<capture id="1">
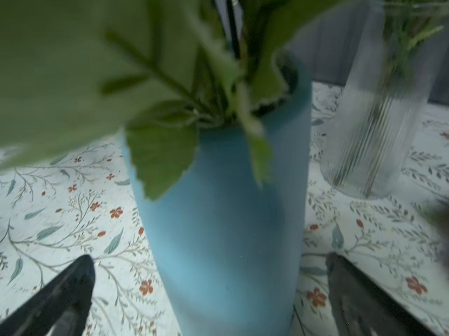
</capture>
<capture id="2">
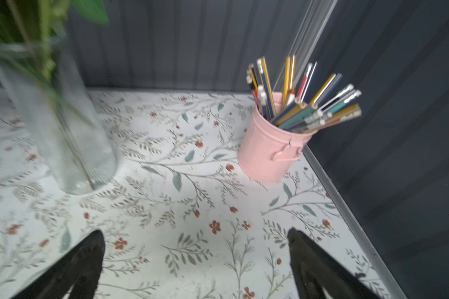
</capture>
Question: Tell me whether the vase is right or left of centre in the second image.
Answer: Left

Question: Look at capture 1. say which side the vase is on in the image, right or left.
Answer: Right

